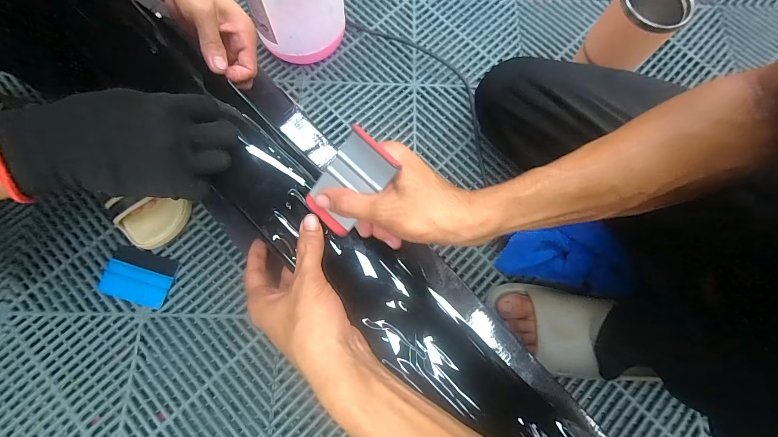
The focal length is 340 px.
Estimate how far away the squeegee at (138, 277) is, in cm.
49.4
